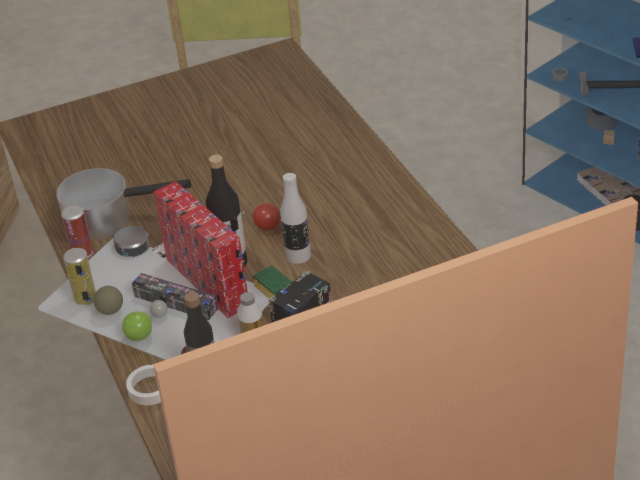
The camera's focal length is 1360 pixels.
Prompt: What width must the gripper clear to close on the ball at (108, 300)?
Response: ~6cm

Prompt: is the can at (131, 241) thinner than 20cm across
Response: yes

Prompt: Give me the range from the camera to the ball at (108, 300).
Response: ~305cm

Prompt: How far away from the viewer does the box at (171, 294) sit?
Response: ~307cm

